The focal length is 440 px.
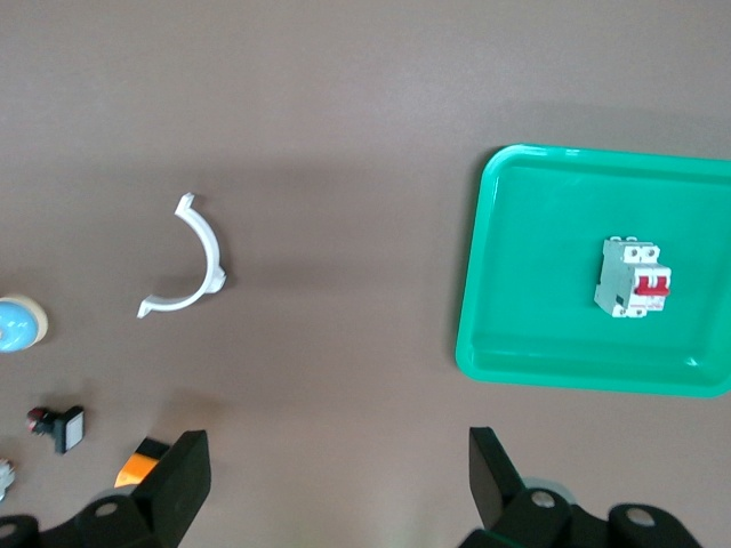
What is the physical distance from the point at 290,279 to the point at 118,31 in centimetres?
29.9

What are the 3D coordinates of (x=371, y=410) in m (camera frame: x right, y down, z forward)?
(0.004, 0.169, 0.555)

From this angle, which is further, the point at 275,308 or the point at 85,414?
the point at 85,414

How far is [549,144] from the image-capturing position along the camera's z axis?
45.4cm

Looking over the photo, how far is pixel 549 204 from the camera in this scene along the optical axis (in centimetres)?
47.3

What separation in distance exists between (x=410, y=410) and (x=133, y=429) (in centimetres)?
36.1

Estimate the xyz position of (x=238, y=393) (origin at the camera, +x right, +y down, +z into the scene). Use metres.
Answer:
(-0.162, 0.147, 0.550)

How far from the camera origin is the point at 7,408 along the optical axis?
0.56 meters

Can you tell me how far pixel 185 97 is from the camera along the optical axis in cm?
44.6

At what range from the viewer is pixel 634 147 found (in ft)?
1.49

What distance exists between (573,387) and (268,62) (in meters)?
0.49

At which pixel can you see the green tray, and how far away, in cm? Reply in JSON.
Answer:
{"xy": [474, 287], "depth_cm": 48.1}

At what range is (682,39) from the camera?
16.60 inches

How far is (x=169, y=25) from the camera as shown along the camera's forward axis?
1.397ft

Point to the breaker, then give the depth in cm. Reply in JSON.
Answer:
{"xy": [632, 277], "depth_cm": 43.3}

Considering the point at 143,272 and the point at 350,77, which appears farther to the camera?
the point at 143,272

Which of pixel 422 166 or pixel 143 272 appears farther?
pixel 143 272

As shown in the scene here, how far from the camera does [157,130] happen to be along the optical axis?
17.95 inches

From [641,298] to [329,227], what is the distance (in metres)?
0.33
